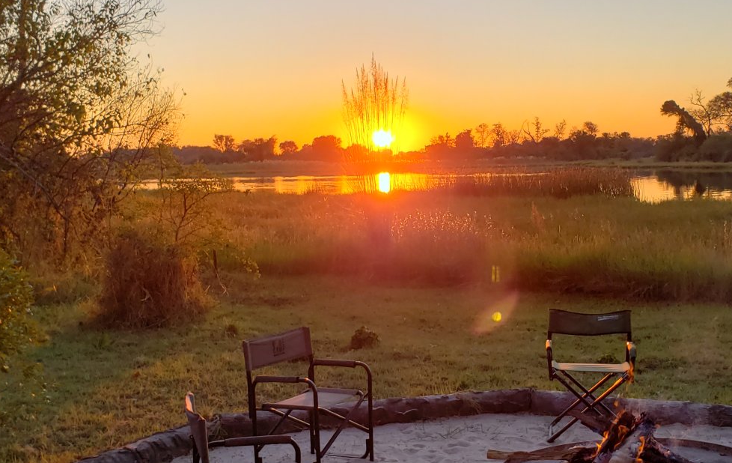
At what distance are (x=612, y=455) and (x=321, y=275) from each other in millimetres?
9228

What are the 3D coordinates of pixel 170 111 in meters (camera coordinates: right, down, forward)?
(-2.25, -1.40, 9.73)

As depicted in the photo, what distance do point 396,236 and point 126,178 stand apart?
4.68 metres

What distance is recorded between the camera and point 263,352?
4495 millimetres

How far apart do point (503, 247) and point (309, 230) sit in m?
4.52

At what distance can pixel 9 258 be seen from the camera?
14.7 feet

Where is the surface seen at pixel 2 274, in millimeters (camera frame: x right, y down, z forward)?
(-1682, 191, 4056)

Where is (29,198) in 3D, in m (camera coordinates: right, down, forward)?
(-3.60, -0.37, 9.28)

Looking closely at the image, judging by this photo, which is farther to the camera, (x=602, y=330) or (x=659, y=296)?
(x=659, y=296)

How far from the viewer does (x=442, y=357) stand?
286 inches

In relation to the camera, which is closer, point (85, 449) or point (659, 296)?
point (85, 449)

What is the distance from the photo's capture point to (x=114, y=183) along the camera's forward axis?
9.47 m

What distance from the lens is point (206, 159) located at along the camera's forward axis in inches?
458

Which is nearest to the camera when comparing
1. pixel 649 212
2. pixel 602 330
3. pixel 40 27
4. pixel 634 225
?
pixel 602 330

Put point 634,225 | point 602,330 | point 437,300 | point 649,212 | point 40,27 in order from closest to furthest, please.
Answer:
point 602,330
point 40,27
point 437,300
point 634,225
point 649,212

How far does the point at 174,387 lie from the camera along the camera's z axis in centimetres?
648

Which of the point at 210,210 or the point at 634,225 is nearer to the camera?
the point at 210,210

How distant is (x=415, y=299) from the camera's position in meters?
10.6

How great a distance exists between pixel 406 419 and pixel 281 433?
2.59 ft

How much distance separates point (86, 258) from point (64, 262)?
9.1 inches

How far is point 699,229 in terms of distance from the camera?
14430mm

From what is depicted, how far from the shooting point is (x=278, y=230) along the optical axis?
1587cm

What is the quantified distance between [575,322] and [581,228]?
9.28 meters
